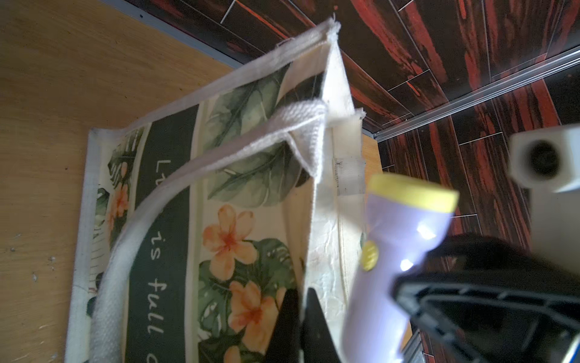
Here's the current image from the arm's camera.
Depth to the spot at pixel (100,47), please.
0.267 m

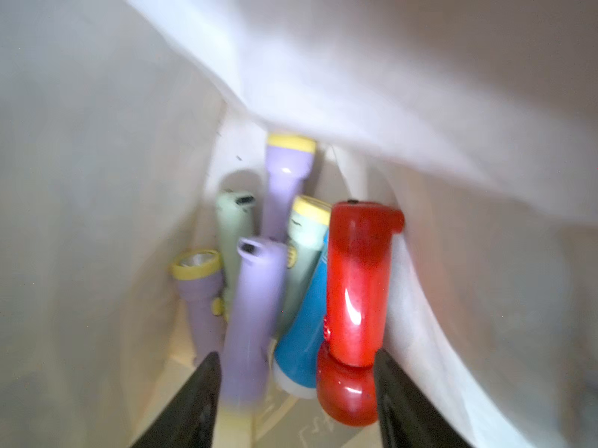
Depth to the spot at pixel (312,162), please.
0.205 m

